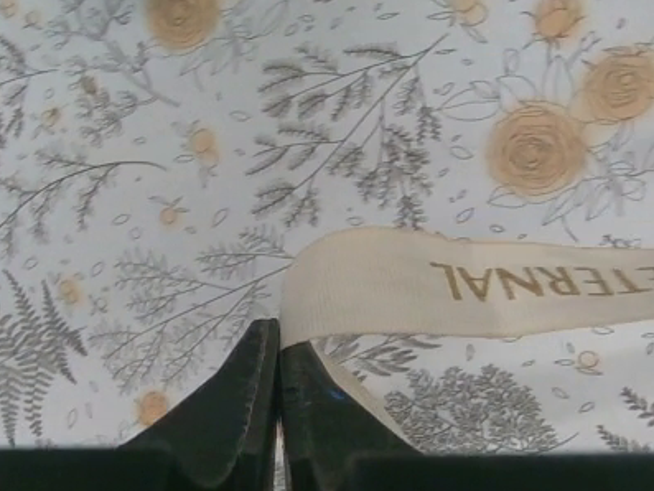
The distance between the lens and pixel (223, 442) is 7.9 centimetres.
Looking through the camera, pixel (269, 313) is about 32.3 centimetres away.
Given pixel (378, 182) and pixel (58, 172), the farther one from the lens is pixel (58, 172).
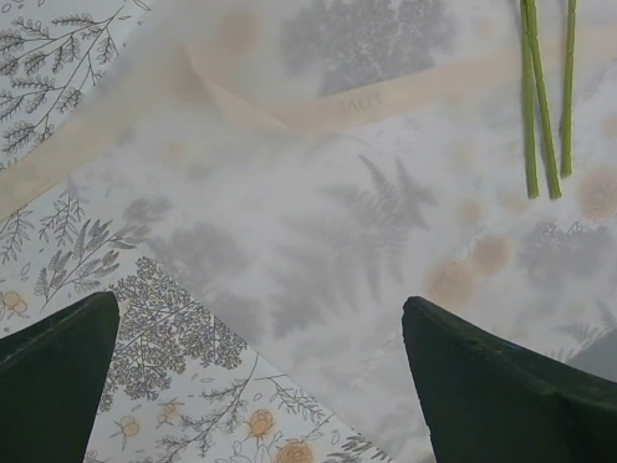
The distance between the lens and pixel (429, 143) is 36.8 centimetres.
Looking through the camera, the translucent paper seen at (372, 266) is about 36.4 centimetres away.
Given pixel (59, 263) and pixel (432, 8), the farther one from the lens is pixel (432, 8).
